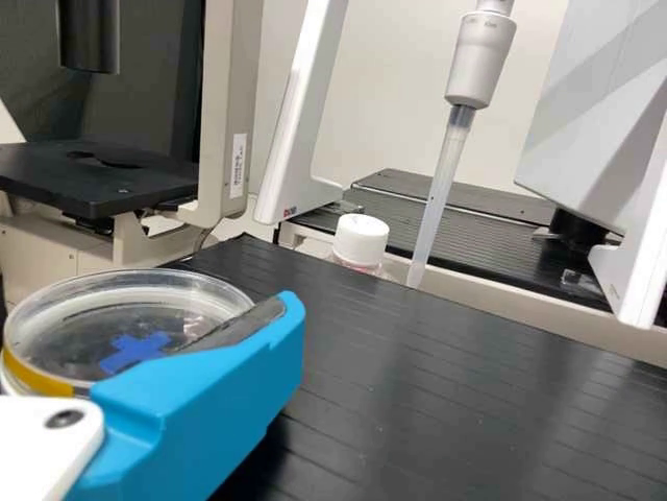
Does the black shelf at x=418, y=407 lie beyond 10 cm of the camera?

Yes.

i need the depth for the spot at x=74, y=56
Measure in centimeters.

38.3 cm.

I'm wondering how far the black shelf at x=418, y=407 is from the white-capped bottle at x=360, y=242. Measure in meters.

0.160 m.

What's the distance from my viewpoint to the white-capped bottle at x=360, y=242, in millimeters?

334 mm.

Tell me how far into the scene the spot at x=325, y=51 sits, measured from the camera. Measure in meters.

0.390 m.

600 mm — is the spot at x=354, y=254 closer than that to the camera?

Yes.

